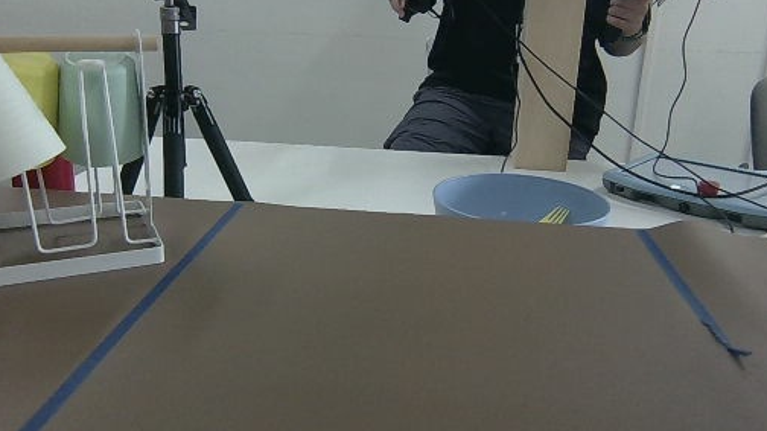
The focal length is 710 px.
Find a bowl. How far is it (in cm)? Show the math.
Pixel: (490, 195)
Opposite edges: (434, 193), (607, 202)
Apparent size = √((607 − 434)² + (202 − 193)²) = 173 px
Real size ≈ 19.4 cm
Distance from the camera = focal length × real size / apparent size = 710 × 19.4 / 173 = 79.6 cm
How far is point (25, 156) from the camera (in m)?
0.500
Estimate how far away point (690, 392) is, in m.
0.420
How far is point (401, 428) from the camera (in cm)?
37.8
